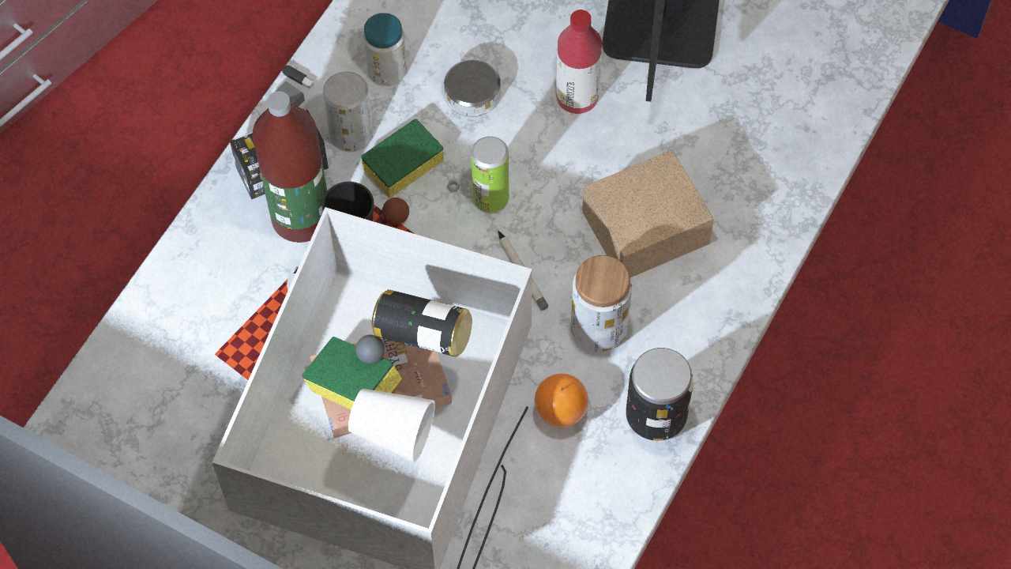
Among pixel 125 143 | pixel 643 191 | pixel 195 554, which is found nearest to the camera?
pixel 195 554

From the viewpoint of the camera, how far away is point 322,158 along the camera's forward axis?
298.1 cm

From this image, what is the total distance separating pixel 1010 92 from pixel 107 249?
1697 millimetres

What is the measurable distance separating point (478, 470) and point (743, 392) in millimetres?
860

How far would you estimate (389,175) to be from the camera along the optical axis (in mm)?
2964

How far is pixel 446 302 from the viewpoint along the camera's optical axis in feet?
9.52

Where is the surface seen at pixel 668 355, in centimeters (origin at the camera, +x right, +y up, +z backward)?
(21.9, -9.5, -271.8)

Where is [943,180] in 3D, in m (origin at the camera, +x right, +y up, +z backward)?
(0.802, 0.190, -3.709)

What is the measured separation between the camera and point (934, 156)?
373.3 cm

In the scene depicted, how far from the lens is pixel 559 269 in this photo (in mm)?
2929

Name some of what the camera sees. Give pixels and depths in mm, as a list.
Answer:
- plug (298, 76): 3075 mm
- sponge (347, 374): 2752 mm

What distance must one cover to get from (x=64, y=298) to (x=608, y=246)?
1169 mm

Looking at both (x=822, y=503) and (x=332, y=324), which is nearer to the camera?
(x=332, y=324)

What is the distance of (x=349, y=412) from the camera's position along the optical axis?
2.79 m

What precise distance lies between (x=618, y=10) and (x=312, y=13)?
943 mm

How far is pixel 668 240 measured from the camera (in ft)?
9.43

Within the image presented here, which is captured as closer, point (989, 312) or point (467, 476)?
point (467, 476)

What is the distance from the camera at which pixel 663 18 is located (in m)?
3.12
